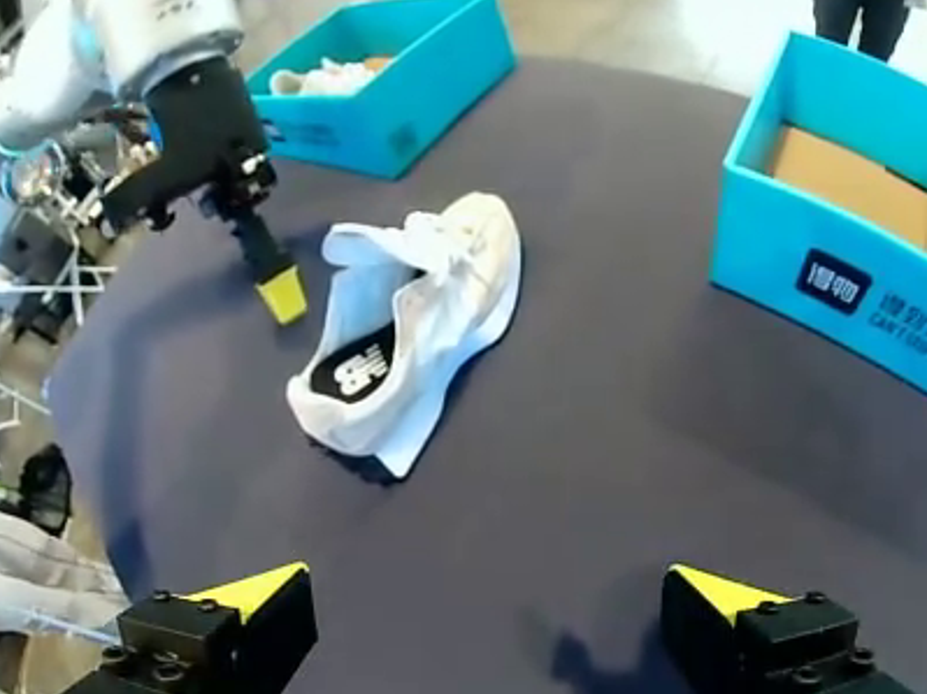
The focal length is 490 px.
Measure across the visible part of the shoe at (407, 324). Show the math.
Physical size ≈ 21.3 cm
Endpoints: (374, 458), (435, 215)
Size in pixels = √((435 − 374)² + (458 − 215)²) = 251 px
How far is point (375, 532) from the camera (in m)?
0.406
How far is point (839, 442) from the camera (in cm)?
32.4
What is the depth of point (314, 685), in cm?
36.1
